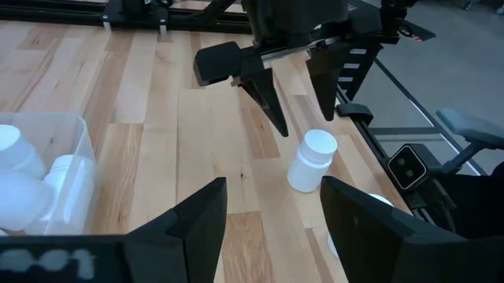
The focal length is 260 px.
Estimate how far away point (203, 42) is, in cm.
53.1
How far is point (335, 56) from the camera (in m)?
0.25
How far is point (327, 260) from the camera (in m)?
0.25
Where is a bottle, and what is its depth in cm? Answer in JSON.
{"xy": [317, 148], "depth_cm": 25.9}
